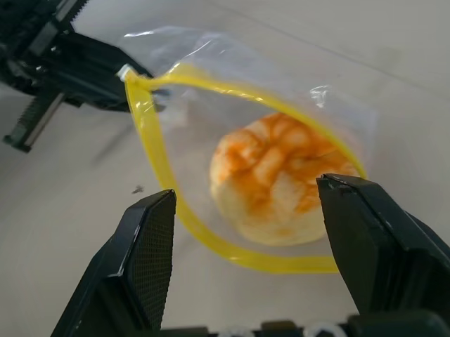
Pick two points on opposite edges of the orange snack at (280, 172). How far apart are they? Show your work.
True span ≈ 6.8 cm
Edges: (245, 236), (306, 126)
Span in pixels = √((306 − 245)² + (236 − 126)²) = 126 px
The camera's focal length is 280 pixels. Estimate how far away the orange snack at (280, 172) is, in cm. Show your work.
Depth = focal length × true span ÷ span in pixels = 280 × 6.8 ÷ 126 = 15.1 cm
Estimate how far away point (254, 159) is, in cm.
14.7
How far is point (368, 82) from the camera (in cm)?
21.1
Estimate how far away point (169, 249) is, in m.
0.088
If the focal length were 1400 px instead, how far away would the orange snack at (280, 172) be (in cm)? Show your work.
Depth = focal length × true span ÷ span in pixels = 1400 × 6.8 ÷ 126 = 75.6 cm
